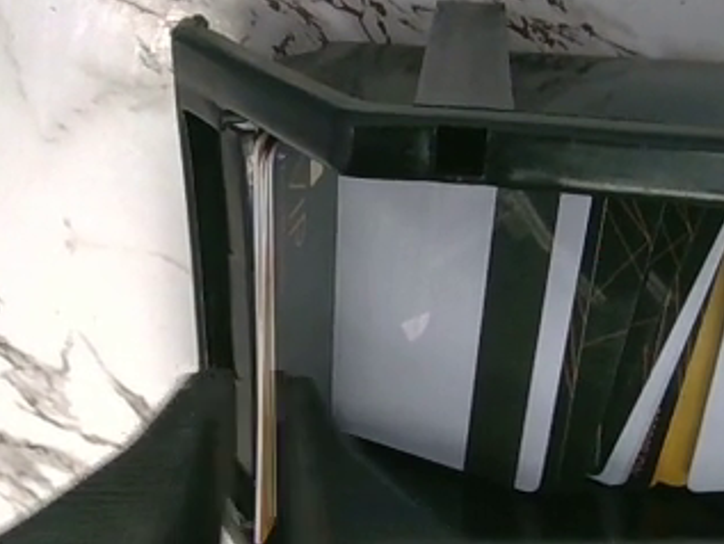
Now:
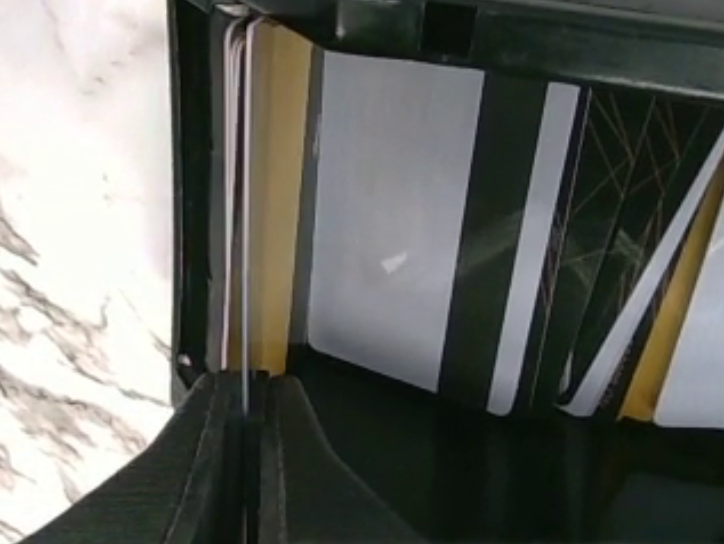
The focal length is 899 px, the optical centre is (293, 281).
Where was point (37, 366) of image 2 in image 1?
out of view
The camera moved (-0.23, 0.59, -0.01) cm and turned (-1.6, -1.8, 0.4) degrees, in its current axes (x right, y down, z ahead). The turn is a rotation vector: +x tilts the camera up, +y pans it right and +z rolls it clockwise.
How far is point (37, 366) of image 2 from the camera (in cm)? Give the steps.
Match in image 1: out of view, so can't triangulate
Estimated depth ≈ 27.4 cm
